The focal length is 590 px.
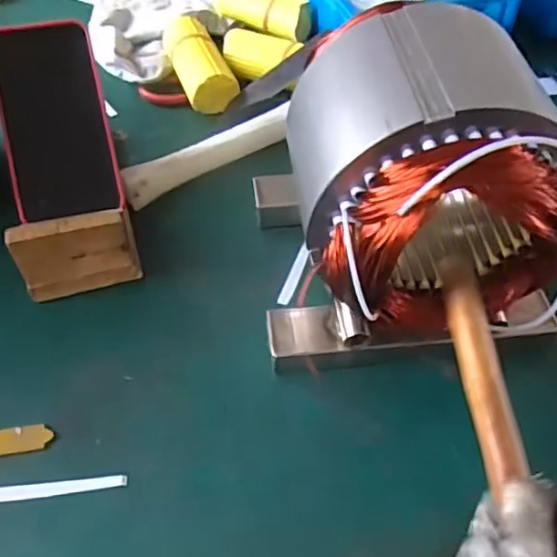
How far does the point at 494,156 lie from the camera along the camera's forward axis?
0.286m

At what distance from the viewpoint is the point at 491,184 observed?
288 mm

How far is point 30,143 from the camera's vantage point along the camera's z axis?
20.34 inches

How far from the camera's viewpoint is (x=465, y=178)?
290 mm

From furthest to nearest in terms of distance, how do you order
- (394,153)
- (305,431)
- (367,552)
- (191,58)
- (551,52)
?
(551,52)
(191,58)
(305,431)
(367,552)
(394,153)

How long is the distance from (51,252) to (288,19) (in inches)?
15.62

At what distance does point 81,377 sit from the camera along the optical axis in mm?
413

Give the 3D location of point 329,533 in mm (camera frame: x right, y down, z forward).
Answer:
(30, 152, 351)

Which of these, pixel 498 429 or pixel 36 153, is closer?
pixel 498 429

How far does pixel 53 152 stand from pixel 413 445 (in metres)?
0.389

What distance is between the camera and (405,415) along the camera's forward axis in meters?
0.384

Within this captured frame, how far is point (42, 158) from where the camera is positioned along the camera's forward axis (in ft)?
1.701

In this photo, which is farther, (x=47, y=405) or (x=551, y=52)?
(x=551, y=52)

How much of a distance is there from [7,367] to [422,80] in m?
0.333

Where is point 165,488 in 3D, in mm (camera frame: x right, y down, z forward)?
(-69, 128, 358)

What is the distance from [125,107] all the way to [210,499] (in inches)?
16.37

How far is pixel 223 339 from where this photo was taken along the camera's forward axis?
0.429 metres

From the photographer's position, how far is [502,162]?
11.25 inches

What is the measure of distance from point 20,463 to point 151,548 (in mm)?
102

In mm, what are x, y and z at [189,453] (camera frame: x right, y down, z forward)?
(-56, 111, 373)

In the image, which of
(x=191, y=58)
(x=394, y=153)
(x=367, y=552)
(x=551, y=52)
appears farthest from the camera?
(x=551, y=52)

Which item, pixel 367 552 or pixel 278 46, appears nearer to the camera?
pixel 367 552

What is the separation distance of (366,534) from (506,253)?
19.0cm
